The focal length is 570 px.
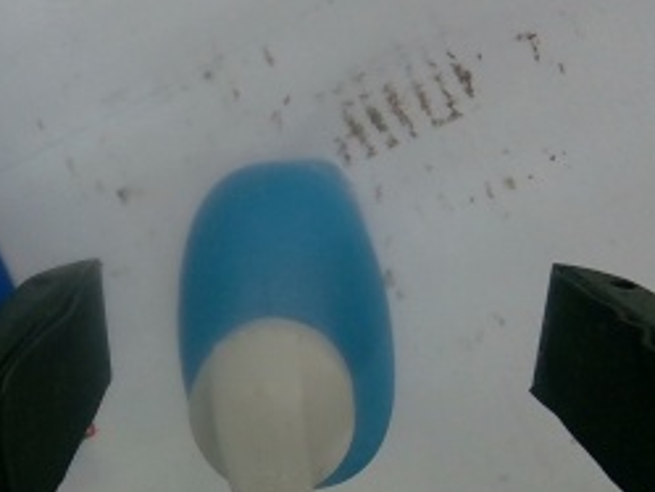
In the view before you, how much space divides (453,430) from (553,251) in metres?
0.11

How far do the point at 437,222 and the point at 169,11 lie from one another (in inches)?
6.72

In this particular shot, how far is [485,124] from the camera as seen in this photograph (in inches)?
11.28

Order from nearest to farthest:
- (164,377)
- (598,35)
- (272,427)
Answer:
(272,427), (598,35), (164,377)

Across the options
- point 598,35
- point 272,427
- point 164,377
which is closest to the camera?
point 272,427

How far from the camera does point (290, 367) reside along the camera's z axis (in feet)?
0.36

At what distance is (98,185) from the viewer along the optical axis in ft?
0.96

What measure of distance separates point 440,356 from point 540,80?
14.4 cm

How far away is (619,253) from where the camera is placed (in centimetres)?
29.5

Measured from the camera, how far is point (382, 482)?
314 mm

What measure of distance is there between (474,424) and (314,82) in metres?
0.20

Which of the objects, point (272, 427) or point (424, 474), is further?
point (424, 474)

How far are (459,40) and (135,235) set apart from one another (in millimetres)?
189

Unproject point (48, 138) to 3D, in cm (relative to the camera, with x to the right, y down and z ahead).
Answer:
(-14.8, -5.7, 28.9)

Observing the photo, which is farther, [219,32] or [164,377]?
[164,377]

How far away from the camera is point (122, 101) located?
0.29 meters

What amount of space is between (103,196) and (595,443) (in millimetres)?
264

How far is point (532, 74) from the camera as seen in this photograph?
283 mm

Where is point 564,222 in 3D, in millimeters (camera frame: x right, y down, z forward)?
(114, -11, 293)

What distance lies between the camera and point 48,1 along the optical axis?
279mm

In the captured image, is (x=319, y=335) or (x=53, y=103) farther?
(x=53, y=103)

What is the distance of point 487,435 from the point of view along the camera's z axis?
30.9 centimetres

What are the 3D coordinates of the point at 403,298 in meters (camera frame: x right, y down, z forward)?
(0.038, 0.027, 0.299)
